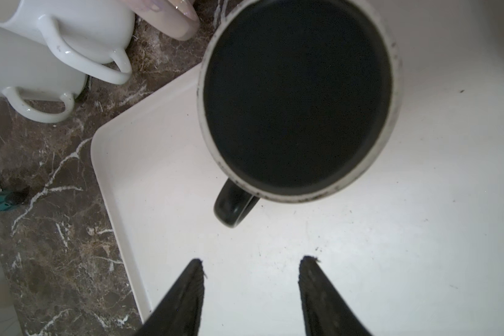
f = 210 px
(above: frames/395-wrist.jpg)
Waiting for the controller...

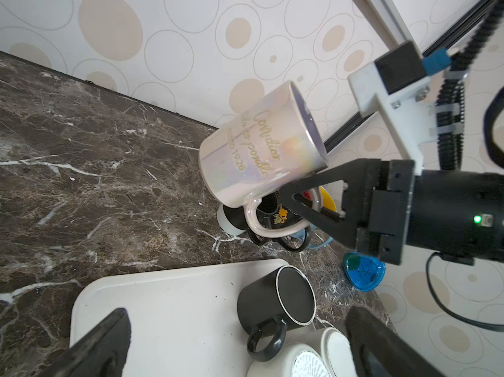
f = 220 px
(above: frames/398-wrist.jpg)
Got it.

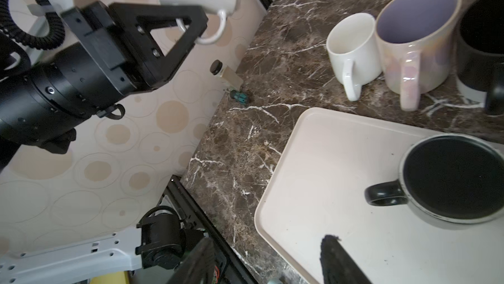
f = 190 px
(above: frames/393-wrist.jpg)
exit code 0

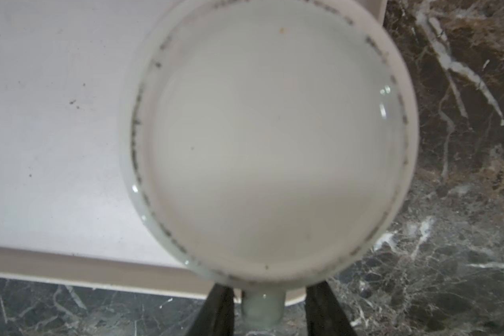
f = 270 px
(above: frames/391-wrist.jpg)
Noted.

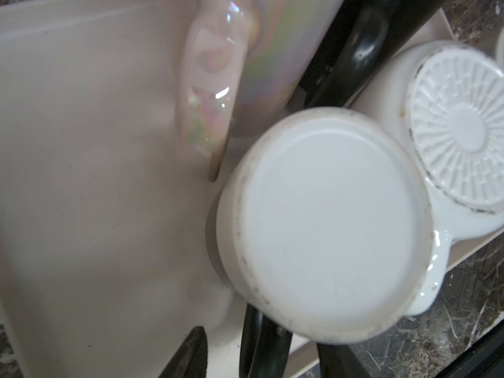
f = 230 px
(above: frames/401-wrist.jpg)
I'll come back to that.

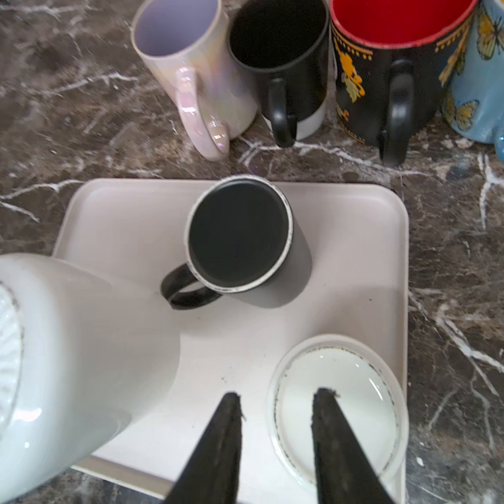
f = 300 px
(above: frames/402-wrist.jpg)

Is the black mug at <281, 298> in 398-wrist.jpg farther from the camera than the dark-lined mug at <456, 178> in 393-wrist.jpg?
yes
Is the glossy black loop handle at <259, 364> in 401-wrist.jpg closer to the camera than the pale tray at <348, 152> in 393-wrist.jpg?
yes
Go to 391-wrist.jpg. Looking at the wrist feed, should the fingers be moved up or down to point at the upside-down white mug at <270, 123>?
up
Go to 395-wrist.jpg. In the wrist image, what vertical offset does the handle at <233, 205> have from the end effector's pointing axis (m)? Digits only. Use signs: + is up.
+0.013
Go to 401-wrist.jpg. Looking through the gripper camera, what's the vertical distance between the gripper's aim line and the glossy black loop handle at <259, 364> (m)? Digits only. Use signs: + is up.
-0.014
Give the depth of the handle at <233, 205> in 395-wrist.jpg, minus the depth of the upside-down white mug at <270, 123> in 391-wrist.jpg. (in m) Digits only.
0.045
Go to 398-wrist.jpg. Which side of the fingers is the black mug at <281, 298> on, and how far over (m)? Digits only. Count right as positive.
+0.060
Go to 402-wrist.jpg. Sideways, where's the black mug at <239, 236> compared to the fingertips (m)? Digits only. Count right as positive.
-0.023
